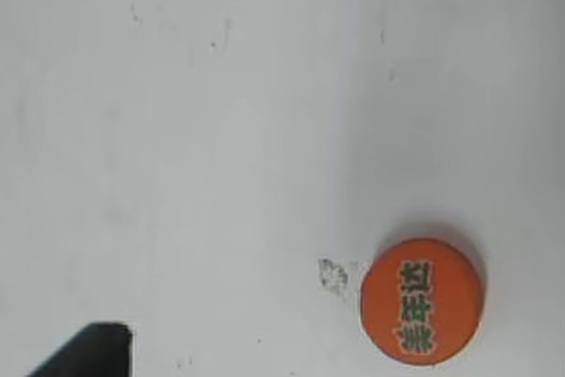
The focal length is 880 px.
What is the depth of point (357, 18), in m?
0.214
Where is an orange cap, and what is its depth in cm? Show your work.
Pixel: (422, 293)
Opposite edges: (378, 258), (465, 346)
Size in pixels = sqrt((465 - 378)^2 + (346 - 258)^2) = 124 px
Real size: about 2.8 cm
Distance from the camera = focal length * real size / size in pixels = 880 * 2.8 / 124 = 19.9 cm
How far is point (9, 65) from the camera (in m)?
0.234
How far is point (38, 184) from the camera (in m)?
0.235
